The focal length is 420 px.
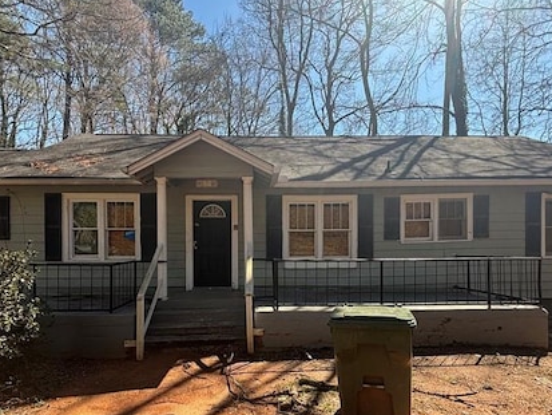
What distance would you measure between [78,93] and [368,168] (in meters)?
14.4

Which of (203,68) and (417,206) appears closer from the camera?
(417,206)

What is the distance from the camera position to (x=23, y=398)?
15.6 ft

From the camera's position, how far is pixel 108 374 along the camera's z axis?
18.6ft

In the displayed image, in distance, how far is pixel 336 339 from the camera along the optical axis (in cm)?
381

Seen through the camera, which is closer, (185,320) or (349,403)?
(349,403)

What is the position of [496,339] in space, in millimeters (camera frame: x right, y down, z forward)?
(3640, 2190, 6960)

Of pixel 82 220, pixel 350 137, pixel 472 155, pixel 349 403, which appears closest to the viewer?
pixel 349 403

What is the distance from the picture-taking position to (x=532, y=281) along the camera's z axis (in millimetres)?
9376

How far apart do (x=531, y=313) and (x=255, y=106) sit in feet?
63.1

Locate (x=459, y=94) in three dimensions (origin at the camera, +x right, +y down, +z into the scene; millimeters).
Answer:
(7773, -4742, 18729)

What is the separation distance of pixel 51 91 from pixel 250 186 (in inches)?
730

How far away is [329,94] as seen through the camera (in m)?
23.0

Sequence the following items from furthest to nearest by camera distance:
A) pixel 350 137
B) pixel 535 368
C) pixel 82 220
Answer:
pixel 350 137 > pixel 82 220 > pixel 535 368

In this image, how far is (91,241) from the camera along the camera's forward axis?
8872 mm

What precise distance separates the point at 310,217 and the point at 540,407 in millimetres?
5575

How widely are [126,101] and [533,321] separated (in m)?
19.0

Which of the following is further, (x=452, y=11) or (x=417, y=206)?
(x=452, y=11)

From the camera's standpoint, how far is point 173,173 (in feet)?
24.8

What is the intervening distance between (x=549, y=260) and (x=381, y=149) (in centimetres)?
465

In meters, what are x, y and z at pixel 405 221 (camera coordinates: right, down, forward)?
(2.84, 0.33, 9.41)

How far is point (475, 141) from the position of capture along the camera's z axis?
12.4 m

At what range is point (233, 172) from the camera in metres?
7.62
